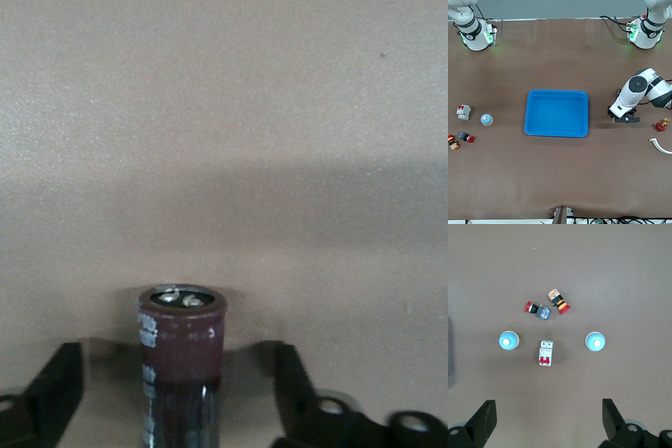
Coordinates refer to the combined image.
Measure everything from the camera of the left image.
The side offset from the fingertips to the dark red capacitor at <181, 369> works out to 0.004m to the right.
